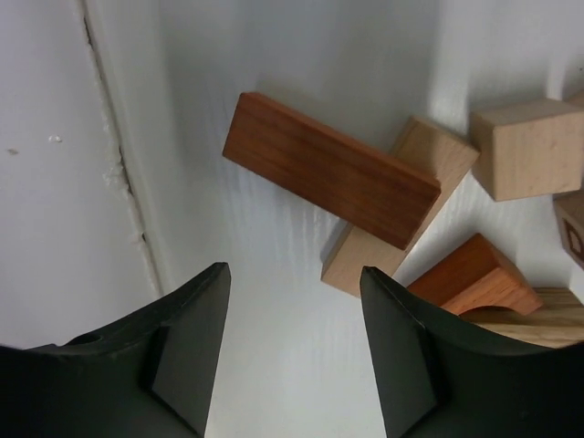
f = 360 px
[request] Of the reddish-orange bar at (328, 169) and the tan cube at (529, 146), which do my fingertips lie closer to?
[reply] My pick is the reddish-orange bar.
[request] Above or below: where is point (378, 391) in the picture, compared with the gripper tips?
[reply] In the picture, point (378, 391) is below the gripper tips.
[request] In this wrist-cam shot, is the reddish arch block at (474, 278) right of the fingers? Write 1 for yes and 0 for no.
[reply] 1
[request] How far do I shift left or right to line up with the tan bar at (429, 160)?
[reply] About 5.7 centimetres right, I think.
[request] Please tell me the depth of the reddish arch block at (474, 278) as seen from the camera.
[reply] Around 15.6 centimetres.
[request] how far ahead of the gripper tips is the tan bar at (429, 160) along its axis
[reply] That'd be 3.4 centimetres.
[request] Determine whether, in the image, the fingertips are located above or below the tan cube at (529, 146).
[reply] In the image, the fingertips are below the tan cube at (529, 146).
